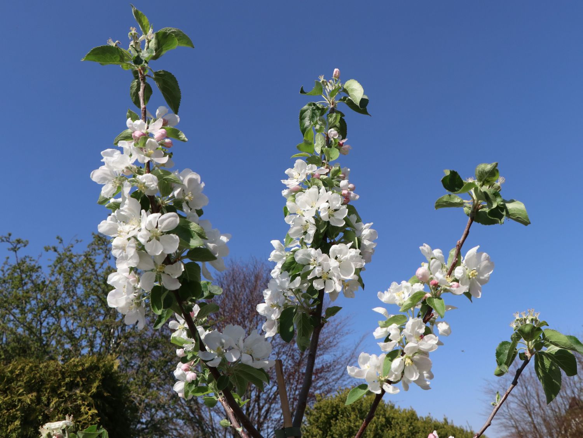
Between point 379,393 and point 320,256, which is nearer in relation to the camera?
point 379,393

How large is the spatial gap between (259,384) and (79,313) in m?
9.44

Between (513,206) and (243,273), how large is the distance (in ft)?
39.7

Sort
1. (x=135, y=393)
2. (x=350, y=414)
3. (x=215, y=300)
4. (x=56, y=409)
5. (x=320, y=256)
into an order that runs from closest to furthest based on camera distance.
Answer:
(x=320, y=256) < (x=56, y=409) < (x=350, y=414) < (x=135, y=393) < (x=215, y=300)

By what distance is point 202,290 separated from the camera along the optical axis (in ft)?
4.12

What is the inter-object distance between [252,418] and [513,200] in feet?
37.9

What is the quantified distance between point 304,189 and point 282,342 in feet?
33.5

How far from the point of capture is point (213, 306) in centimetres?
131

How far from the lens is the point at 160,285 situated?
1.08 metres

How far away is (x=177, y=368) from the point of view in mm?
1396

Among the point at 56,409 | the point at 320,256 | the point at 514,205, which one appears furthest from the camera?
the point at 56,409

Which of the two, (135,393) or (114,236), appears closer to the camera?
(114,236)

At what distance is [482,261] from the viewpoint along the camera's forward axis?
1.14 meters

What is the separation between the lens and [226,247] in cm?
112

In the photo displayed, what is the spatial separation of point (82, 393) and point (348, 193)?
16.2ft

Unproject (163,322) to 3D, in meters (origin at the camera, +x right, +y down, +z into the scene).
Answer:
(-0.34, 0.28, 1.16)

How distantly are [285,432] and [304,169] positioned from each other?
97 centimetres

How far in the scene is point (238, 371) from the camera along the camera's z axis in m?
1.19

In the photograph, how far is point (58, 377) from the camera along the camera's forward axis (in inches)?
209

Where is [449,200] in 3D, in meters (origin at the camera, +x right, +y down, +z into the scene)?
(0.42, -0.05, 1.15)

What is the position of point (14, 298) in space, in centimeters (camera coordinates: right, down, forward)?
(-568, 162, 898)

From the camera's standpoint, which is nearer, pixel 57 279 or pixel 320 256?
pixel 320 256

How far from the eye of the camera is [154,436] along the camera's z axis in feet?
31.6
